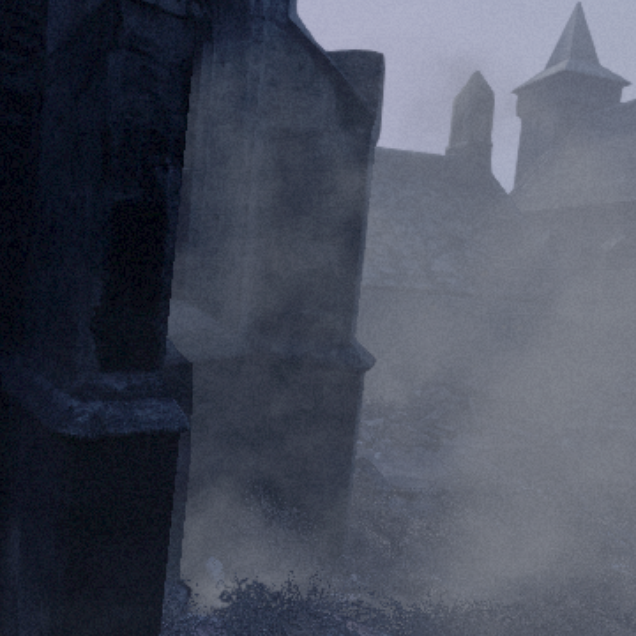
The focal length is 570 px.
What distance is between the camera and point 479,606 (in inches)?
210

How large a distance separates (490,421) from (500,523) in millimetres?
6427

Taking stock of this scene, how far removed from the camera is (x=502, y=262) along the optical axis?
23.1m

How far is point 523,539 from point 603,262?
21431 millimetres

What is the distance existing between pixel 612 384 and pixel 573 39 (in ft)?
83.2

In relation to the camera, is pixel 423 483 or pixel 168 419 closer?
pixel 168 419

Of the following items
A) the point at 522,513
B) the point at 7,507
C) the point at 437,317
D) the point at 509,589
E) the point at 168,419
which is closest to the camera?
the point at 168,419

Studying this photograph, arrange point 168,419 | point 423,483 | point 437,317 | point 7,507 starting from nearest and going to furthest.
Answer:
1. point 168,419
2. point 7,507
3. point 423,483
4. point 437,317

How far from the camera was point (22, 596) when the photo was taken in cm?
331

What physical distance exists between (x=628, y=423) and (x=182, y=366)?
47.8 feet

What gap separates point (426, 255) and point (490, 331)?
3571 mm

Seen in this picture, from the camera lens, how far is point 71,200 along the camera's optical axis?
125 inches

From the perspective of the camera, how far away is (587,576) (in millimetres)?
6503

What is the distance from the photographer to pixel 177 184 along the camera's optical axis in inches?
125

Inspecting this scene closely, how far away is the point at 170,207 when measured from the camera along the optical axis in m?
3.18

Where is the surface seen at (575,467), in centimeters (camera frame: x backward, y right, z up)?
(-1077, 432, -253)

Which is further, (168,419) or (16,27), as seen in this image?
(16,27)

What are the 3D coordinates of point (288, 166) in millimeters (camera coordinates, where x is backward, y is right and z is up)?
(-5928, -339, 1618)

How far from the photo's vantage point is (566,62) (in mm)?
33828

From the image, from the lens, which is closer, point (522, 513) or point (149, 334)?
point (149, 334)

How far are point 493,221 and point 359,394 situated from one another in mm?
20513

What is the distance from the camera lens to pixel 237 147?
5586 mm

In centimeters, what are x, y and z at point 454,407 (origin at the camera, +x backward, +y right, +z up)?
(-1302, 285, -188)
